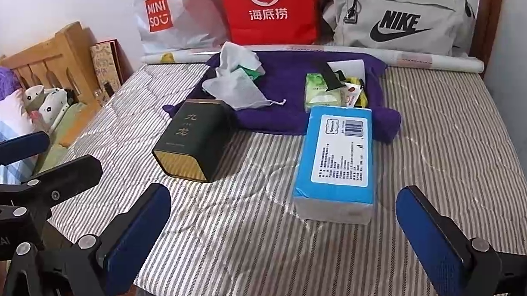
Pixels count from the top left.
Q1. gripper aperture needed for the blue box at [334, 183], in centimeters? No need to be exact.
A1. Just about 9 cm.

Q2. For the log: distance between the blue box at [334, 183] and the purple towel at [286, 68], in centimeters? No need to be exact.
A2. Close to 34 cm.

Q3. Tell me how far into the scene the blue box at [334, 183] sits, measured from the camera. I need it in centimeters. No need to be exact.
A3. Looks like 28 cm.

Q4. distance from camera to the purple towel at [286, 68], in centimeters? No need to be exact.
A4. It's roughly 57 cm from the lens.

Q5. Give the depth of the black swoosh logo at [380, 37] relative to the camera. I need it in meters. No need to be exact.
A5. Its depth is about 0.55 m.

